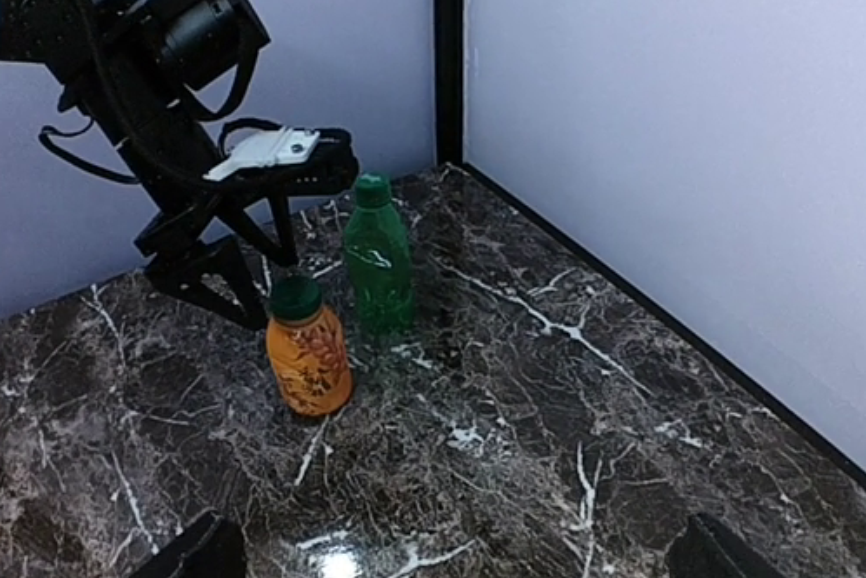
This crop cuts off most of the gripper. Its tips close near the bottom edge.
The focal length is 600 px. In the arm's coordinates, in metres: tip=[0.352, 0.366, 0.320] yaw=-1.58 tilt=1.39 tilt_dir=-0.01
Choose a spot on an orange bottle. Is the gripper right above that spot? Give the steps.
Orange bottle: at (310, 361)
Going straight down, the gripper lands: below the image
Gap right in the image ≈ -0.111 m
Gap up in the image ≈ 0.266 m
Image right, in the arm's axes = (cos(yaw), sin(yaw)) = (cos(-1.58), sin(-1.58)) = (-0.009, -1.000)
Image up, in the arm's axes = (-sin(yaw), cos(yaw)) = (1.000, -0.009)
Move = gap right * image right + gap up * image up = -0.111 * (-0.009, -1.000) + 0.266 * (1.000, -0.009) = (0.267, 0.109) m
Target = tip + move = (0.352, 0.366) + (0.267, 0.109) = (0.619, 0.475) m
Distance to move = sqrt(0.267^2 + 0.109^2) = 0.288 m
Lined up (within 0.02 m)? 0.288 >= 0.02, so no
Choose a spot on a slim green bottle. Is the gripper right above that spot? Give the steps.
Slim green bottle: at (379, 267)
Going straight down, the gripper lands: below the image
Gap right in the image ≈ -0.066 m
Gap up in the image ≈ 0.363 m
Image right, in the arm's axes = (cos(yaw), sin(yaw)) = (cos(-1.58), sin(-1.58)) = (-0.009, -1.000)
Image up, in the arm's axes = (-sin(yaw), cos(yaw)) = (1.000, -0.009)
Move = gap right * image right + gap up * image up = -0.066 * (-0.009, -1.000) + 0.363 * (1.000, -0.009) = (0.364, 0.063) m
Target = tip + move = (0.352, 0.366) + (0.364, 0.063) = (0.716, 0.429) m
Distance to move = sqrt(0.364^2 + 0.063^2) = 0.369 m
Lined up (within 0.02 m)? 0.369 >= 0.02, so no
